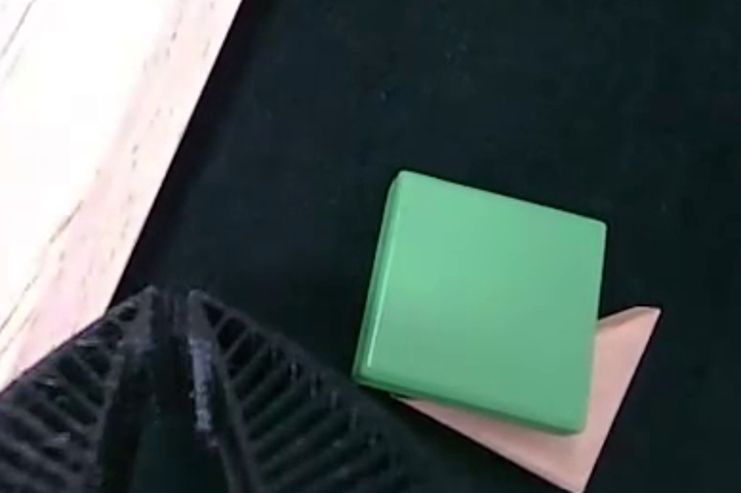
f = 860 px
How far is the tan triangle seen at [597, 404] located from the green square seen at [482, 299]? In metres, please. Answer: 0.029 metres
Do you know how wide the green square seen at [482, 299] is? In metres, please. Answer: 0.036 metres
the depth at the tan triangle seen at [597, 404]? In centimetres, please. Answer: 14.3 centimetres
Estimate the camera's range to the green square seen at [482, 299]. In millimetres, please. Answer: 135 millimetres
